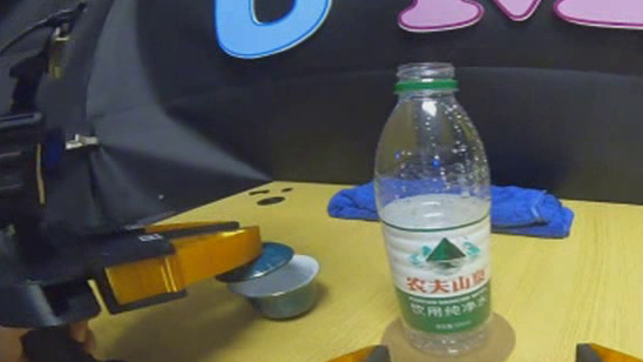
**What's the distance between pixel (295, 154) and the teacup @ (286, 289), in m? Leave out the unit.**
0.462

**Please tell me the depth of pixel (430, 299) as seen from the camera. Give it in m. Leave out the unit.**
0.197

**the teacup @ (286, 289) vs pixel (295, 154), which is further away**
pixel (295, 154)

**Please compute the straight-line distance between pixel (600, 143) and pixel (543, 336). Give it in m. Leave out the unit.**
0.343

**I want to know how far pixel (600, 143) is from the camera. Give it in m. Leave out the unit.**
0.395

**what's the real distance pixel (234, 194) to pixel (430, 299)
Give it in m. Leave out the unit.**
0.655

